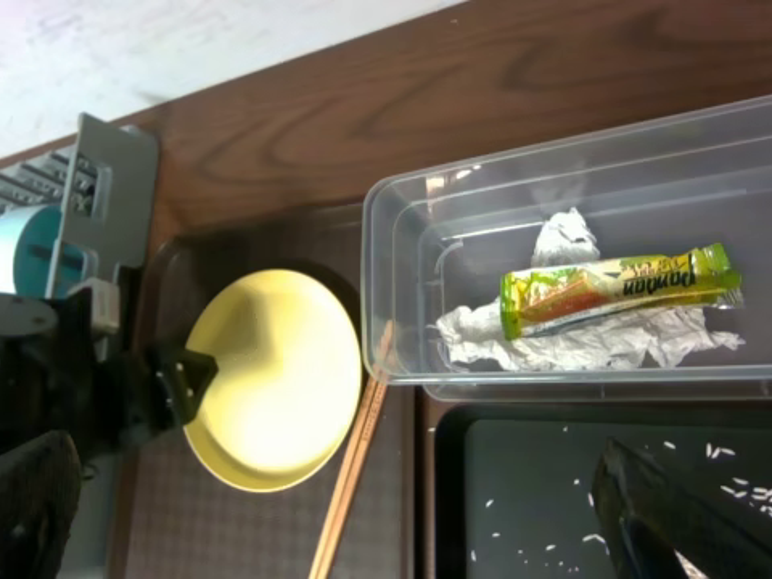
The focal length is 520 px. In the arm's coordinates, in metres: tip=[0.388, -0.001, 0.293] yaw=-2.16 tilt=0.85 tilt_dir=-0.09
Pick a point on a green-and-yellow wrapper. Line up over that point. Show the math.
Green-and-yellow wrapper: at (554, 296)
Spot straight below the gripper: (545, 455)
Offset right in the image ≈ 0.019 m
Offset up in the image ≈ 0.098 m
Image right, in the arm's axes = (cos(yaw), sin(yaw)) = (cos(-2.16), sin(-2.16)) = (-0.556, -0.831)
Image up, in the arm's axes = (-sin(yaw), cos(yaw)) = (0.831, -0.556)
Move = offset right × image right + offset up × image up = 0.019 × (-0.556, -0.831) + 0.098 × (0.831, -0.556) = (0.071, -0.070) m
New position = tip + move = (0.388, -0.001) + (0.071, -0.070) = (0.459, -0.071) m
Distance to move = √(0.071² + (-0.070)²) = 0.100 m
Lined up already (within 0.02 m)? 0.100 ≥ 0.02, so no
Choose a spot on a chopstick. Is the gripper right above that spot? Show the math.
Chopstick: at (364, 425)
Spot straight below the gripper: (545, 455)
Offset right in the image ≈ -0.131 m
Offset up in the image ≈ 0.021 m
Image right, in the arm's axes = (cos(yaw), sin(yaw)) = (cos(-2.16), sin(-2.16)) = (-0.556, -0.831)
Image up, in the arm's axes = (-sin(yaw), cos(yaw)) = (0.831, -0.556)
Move = offset right × image right + offset up × image up = -0.131 × (-0.556, -0.831) + 0.021 × (0.831, -0.556) = (0.090, 0.097) m
New position = tip + move = (0.388, -0.001) + (0.090, 0.097) = (0.478, 0.096) m
Distance to move = √(0.090² + 0.097²) = 0.132 m
Lined up (within 0.02 m)? 0.132 ≥ 0.02, so no
